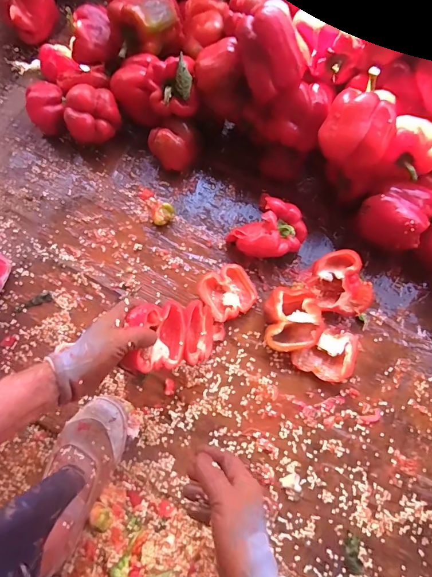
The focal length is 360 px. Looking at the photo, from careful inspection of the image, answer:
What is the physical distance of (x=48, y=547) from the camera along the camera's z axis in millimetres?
417

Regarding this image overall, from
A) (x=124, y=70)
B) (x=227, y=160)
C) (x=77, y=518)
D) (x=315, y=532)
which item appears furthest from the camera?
(x=227, y=160)

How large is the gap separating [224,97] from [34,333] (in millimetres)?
480

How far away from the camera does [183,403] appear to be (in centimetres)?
54.9

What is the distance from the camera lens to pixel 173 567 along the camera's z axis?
19.52 inches

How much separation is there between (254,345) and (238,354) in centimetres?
3.0

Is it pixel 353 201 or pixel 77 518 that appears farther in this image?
pixel 353 201

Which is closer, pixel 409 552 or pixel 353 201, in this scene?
pixel 409 552

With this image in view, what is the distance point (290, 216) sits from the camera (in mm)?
575

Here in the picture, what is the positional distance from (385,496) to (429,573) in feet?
0.347

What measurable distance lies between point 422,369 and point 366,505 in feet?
0.720

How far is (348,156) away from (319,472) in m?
0.457

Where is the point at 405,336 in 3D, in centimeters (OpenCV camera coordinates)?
(30.6, 7.8, 58.6)

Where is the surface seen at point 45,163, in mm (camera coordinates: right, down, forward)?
(-313, -230, 669)

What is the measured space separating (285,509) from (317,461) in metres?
0.079

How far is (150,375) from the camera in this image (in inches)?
21.85

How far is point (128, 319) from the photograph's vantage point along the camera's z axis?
44.7 cm

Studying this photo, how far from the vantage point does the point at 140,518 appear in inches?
20.08

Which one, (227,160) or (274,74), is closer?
(274,74)

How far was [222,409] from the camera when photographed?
1.794 feet

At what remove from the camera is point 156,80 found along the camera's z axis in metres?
0.583

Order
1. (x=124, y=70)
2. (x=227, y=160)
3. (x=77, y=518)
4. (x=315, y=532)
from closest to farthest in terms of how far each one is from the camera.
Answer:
(x=77, y=518)
(x=315, y=532)
(x=124, y=70)
(x=227, y=160)

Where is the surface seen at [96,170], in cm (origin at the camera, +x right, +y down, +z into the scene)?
(-21.8, -21.5, 66.3)
